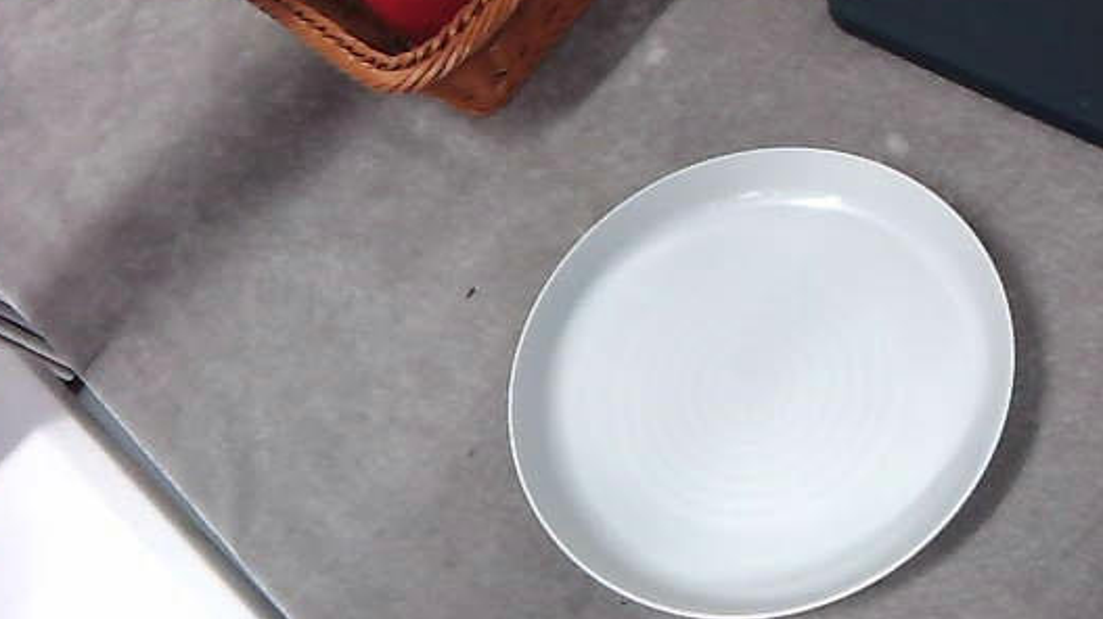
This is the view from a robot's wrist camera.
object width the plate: 7 inches
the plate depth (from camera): 14 inches
